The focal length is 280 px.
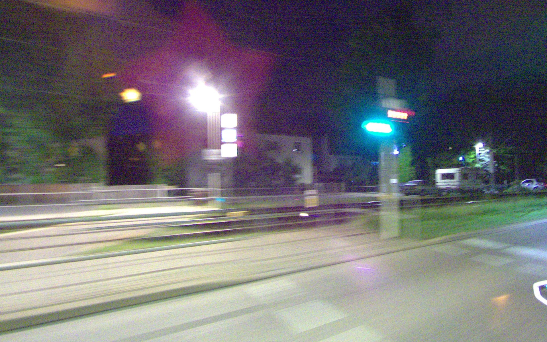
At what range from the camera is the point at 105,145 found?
2444 cm

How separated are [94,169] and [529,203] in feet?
80.2

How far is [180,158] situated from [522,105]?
3485 cm

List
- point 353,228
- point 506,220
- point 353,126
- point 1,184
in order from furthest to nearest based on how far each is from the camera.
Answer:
point 353,126 → point 1,184 → point 506,220 → point 353,228

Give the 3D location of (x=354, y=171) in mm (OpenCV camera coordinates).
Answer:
(11409, -149, 40385)

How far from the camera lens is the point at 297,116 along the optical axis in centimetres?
6354

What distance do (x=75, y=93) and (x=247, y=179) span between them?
50.3 feet

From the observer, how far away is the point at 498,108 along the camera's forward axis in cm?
3204

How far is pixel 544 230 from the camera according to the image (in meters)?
7.57

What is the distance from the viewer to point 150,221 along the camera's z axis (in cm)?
872

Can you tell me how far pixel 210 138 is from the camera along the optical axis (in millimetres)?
32187

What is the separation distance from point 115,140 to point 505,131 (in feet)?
223

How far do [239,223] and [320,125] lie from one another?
58962mm

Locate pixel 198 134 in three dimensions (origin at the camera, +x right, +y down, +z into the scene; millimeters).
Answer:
(-7753, -3754, 28227)

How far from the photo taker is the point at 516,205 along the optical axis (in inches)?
481

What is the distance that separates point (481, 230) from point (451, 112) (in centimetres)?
4221

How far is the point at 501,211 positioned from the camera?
34.2 ft

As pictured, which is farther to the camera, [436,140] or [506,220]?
[436,140]

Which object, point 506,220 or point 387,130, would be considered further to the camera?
point 506,220

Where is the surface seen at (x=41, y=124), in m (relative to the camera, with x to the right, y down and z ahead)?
(-11.92, -2.39, 14.27)

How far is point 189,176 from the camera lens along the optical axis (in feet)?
90.9

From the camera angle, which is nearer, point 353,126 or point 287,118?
point 353,126

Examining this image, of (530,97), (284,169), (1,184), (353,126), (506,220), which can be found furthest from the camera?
(530,97)
